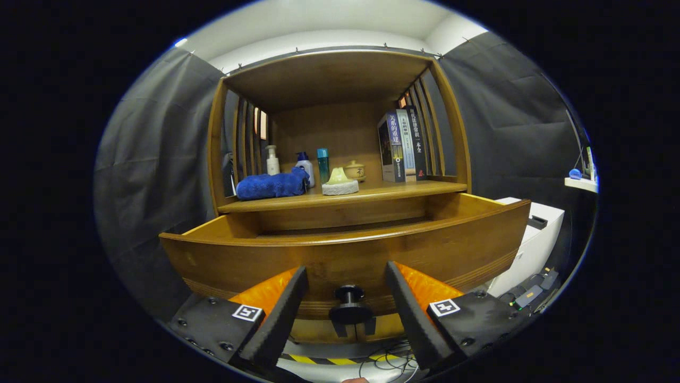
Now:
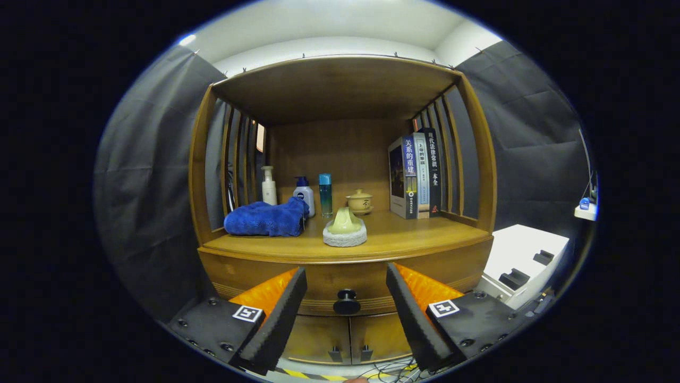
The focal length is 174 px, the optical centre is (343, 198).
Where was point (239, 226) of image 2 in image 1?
[250, 189]
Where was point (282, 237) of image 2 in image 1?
[287, 197]
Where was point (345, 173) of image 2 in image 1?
[340, 148]
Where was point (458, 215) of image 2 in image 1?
[441, 175]
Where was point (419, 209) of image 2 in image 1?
[407, 173]
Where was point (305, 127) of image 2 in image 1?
[302, 112]
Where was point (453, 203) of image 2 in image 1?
[437, 167]
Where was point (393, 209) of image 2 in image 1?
[385, 177]
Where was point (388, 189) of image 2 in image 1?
[379, 160]
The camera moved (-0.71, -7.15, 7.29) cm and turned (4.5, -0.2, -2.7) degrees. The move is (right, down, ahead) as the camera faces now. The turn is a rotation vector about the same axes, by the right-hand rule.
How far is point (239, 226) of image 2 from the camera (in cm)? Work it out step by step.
Match in image 1: (250, 189)
Lens distortion: too large to triangulate
Depth by eye: about 31.5 cm
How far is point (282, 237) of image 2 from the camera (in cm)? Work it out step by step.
Match in image 1: (287, 197)
Lens distortion: too large to triangulate
Depth by eye: about 33.8 cm
